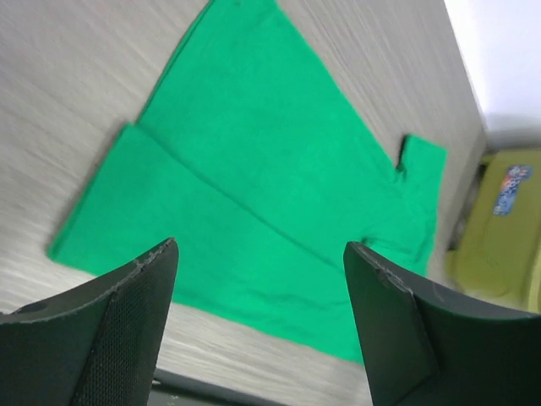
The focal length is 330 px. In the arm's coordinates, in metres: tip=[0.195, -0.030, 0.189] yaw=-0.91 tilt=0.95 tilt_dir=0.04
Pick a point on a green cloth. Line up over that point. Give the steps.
Green cloth: at (248, 161)
Spot straight below the gripper: (134, 200)
Gap right in the image ~ 0.119 m
Gap up in the image ~ 0.031 m
Image right, in the arm's axes = (cos(yaw), sin(yaw)) = (cos(-0.91), sin(-0.91)) = (0.614, -0.790)
Image up, in the arm's axes = (-sin(yaw), cos(yaw)) = (0.790, 0.614)
Move = gap right * image right + gap up * image up = 0.119 * (0.614, -0.790) + 0.031 * (0.790, 0.614) = (0.098, -0.075) m
New position = tip + move = (0.195, -0.030) + (0.098, -0.075) = (0.293, -0.105) m
Length of the move = sqrt(0.098**2 + (-0.075)**2) = 0.123 m
Lined up before the move (within 0.02 m)? 0.123 >= 0.02, so no
